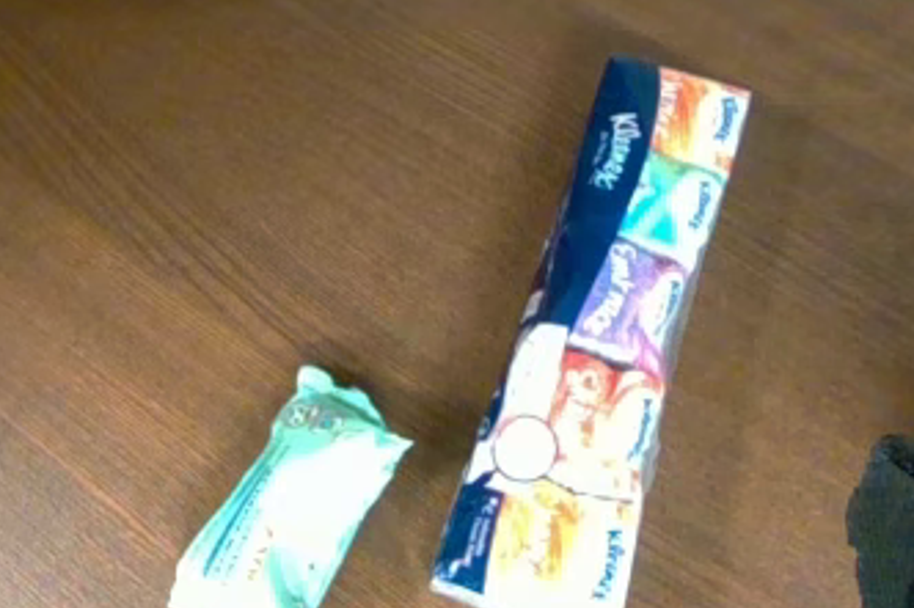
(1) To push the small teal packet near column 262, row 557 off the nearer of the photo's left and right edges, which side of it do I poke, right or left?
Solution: Right.
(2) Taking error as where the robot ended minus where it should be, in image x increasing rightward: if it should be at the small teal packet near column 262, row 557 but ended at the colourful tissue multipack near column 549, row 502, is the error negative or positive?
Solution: Positive.
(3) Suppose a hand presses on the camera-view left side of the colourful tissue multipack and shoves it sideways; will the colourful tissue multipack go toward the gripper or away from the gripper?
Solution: Away from the gripper.
